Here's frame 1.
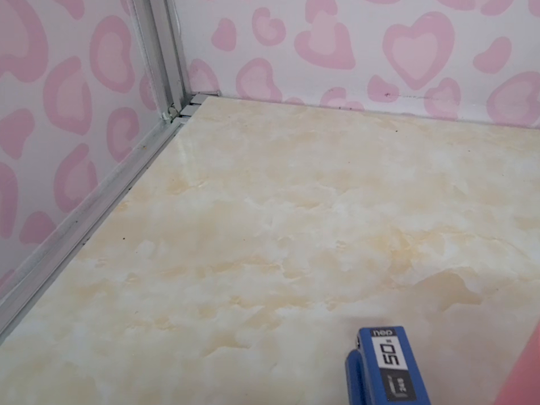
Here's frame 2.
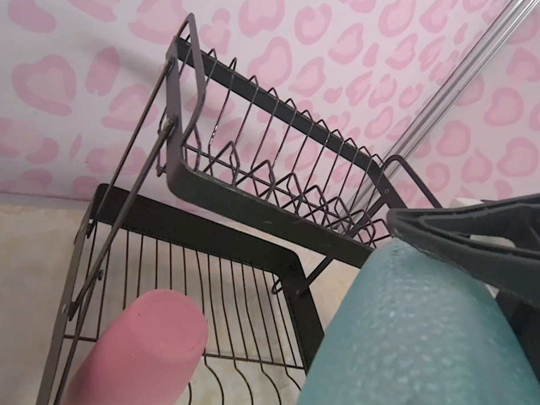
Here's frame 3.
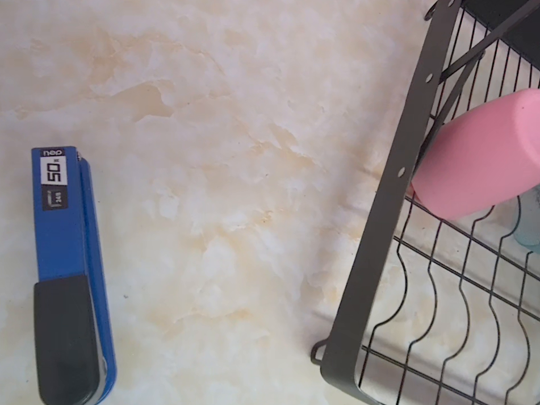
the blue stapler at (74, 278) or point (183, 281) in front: The blue stapler at (74, 278)
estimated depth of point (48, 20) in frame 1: 351 mm
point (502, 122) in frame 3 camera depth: 250 mm
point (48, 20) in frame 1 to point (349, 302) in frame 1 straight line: 331 mm
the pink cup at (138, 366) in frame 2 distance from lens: 263 mm
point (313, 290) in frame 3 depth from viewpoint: 309 mm
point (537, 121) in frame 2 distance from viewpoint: 658 mm
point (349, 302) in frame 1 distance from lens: 241 mm
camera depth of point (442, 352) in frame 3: 325 mm
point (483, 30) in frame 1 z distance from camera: 375 mm
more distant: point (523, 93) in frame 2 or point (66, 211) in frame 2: Point (523, 93) in frame 2
